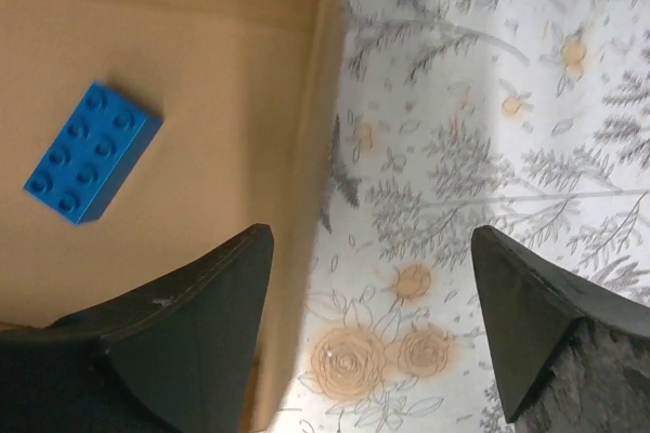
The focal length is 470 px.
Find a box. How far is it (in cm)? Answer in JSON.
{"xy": [176, 5], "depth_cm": 23.8}
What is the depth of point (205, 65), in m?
0.243
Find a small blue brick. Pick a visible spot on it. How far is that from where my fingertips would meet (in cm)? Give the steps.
Where the fingertips would meet: pixel (371, 236), depth: about 14.9 cm
Small blue brick: pixel (109, 130), depth: about 22.6 cm
Forward = object depth - fingertip depth = 22.6 - 14.9 = 7.7 cm
Right of the fingertips: about -12.7 cm
Down from the fingertips: about -4.2 cm
Distance = sqrt(forward^2 + right^2 + down^2) = sqrt(7.7^2 + (-12.7)^2 + (-4.2)^2) = 15.4 cm
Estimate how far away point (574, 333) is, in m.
0.075
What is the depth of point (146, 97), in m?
0.244
